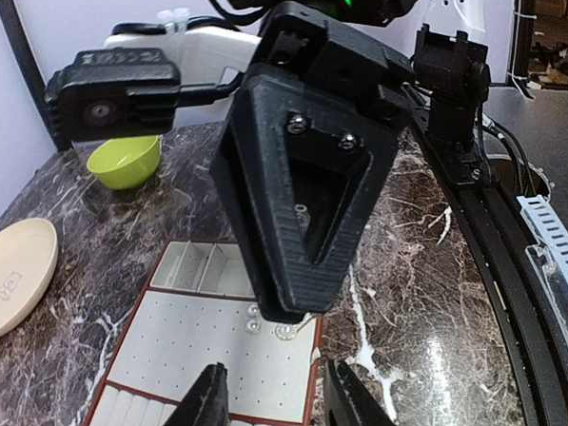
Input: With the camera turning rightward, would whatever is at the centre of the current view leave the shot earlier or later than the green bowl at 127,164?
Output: later
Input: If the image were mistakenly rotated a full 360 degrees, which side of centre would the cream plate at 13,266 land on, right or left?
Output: left
